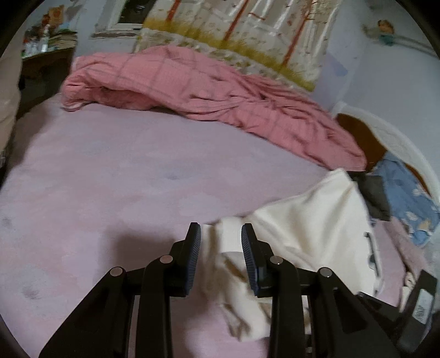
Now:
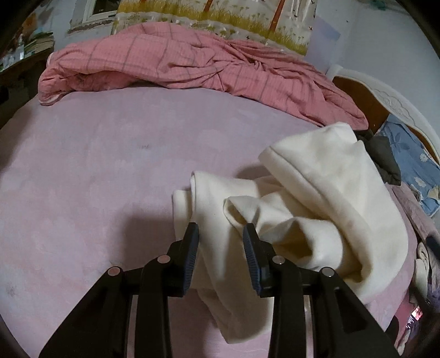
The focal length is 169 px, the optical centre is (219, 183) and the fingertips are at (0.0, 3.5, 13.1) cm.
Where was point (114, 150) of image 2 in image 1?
[143, 175]
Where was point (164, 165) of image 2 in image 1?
[187, 193]
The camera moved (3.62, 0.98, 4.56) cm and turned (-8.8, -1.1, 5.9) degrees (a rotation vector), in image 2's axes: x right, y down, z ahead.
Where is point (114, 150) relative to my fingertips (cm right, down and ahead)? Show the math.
In image 1: (143, 175)
Lens distortion: too large to triangulate
Estimated depth: about 23.1 cm
Right of the camera: about -16.8 cm
Down from the camera: about -5.3 cm
Offset = (right, down, depth) - fingertips = (-16.8, -5.3, 23.1) - (0.0, 3.5, 13.1) = (-16.8, -8.8, 10.0) cm
Between the fingers? no
